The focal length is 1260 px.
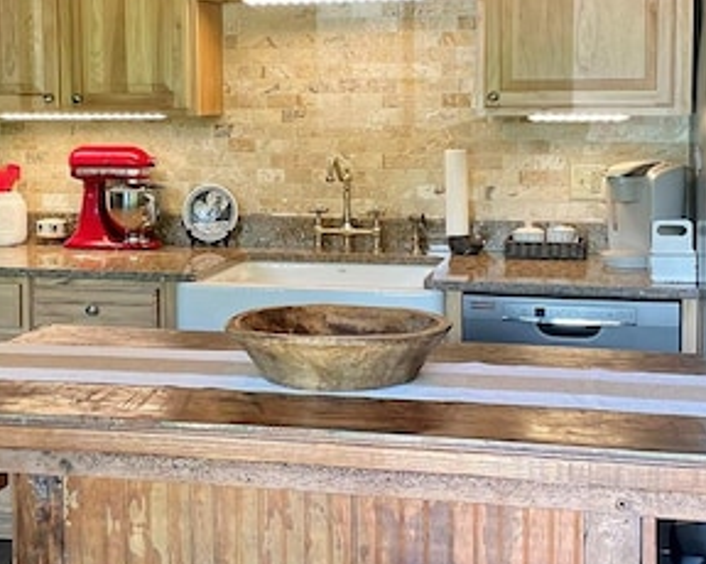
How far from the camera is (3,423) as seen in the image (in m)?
2.09

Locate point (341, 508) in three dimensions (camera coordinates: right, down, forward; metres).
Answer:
(-0.02, 0.41, 2.32)

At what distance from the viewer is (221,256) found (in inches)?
168

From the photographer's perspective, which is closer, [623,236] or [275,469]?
[275,469]

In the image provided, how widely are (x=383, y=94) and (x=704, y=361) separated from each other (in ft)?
6.85

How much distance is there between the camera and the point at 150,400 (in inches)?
85.7

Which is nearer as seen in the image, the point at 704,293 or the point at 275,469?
the point at 275,469

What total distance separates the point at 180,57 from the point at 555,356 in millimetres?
2078

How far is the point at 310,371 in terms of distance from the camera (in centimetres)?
221

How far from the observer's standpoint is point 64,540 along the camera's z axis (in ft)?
7.99

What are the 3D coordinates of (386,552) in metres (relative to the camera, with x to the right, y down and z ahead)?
(0.06, 0.48, 2.31)

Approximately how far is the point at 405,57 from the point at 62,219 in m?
1.39

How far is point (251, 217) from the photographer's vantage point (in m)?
4.53

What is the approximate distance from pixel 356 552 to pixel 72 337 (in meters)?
0.83

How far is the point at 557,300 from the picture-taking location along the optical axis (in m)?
3.68

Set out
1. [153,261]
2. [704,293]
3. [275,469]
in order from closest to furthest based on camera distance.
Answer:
1. [275,469]
2. [704,293]
3. [153,261]

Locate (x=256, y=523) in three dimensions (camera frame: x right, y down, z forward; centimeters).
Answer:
(-18, 44, 236)

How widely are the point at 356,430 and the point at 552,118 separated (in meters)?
2.41

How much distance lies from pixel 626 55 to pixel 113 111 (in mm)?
1711

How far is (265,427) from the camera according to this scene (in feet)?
6.63

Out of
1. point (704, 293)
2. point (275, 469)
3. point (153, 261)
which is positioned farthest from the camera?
point (153, 261)

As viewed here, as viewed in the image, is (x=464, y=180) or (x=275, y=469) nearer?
(x=275, y=469)

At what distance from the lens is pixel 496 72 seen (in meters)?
3.97
